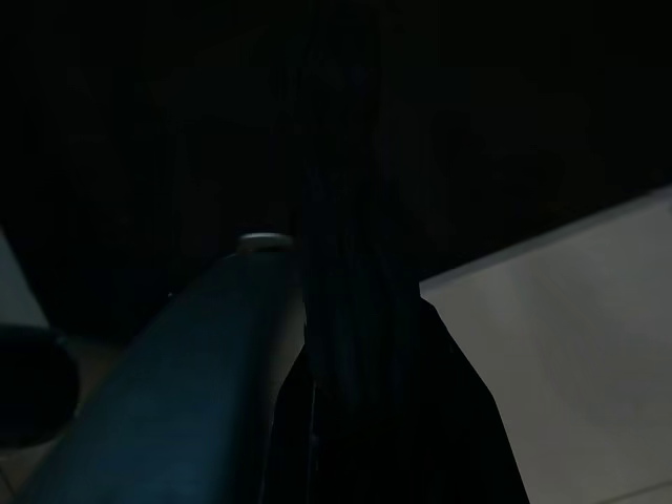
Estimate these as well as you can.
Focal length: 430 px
Q1. Is the spot at (x=399, y=396) less than 0.1 m out from the lens? (Y/N)
A1. Y

Q2. Which is closer to the camera if you compare the spot at (x=511, y=249) and the spot at (x=273, y=436)?
A2. The spot at (x=273, y=436)

Q3. Work out how far the spot at (x=496, y=258) is from the camera's viewpoint.
A3. Approximately 0.643 m

Q4. distance camera the spot at (x=274, y=436)
A4. Approximately 0.066 m

Q5. Tell me if the spot at (x=422, y=213) is beyond 0.4 m from the camera. (Y/N)
A5. Y

